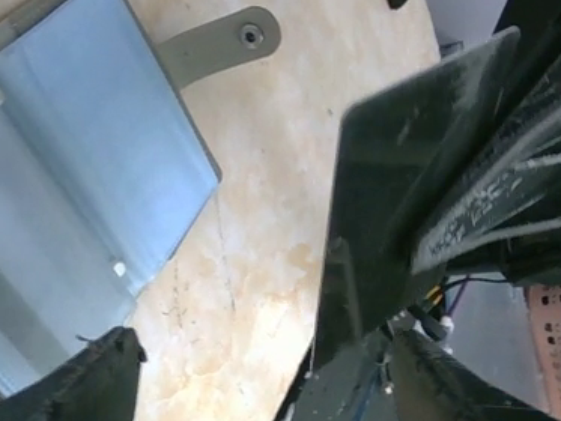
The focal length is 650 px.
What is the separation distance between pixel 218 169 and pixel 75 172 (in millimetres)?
89

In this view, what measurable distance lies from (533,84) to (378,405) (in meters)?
0.302

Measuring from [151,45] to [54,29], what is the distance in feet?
0.156

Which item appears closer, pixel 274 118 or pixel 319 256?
pixel 274 118

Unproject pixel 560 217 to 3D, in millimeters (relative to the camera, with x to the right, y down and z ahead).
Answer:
(80, 2, 187)

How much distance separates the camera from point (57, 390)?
0.330 feet

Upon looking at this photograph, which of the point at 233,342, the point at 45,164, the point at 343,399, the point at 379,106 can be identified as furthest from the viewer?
the point at 343,399

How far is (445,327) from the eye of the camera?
555 millimetres

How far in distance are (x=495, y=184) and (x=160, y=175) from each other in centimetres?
13.3

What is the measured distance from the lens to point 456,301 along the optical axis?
57.7 cm

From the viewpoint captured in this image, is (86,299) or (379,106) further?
(86,299)

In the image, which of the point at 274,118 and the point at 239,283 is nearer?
the point at 239,283

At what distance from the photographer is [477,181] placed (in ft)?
0.527

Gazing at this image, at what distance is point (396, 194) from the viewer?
0.493 ft

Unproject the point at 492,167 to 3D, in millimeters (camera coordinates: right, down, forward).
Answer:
(51, -10, 160)

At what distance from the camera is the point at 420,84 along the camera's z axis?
0.432ft

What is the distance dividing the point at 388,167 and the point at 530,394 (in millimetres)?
810

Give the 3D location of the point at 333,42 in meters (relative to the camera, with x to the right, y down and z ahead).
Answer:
(0.034, -0.110, 0.440)

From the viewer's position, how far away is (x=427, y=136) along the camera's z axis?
0.476ft

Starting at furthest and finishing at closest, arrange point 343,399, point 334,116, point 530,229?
point 334,116 > point 343,399 > point 530,229

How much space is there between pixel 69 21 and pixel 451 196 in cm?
14.2

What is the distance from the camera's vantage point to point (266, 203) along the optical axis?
1.121 feet

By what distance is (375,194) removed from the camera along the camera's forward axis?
0.145 meters
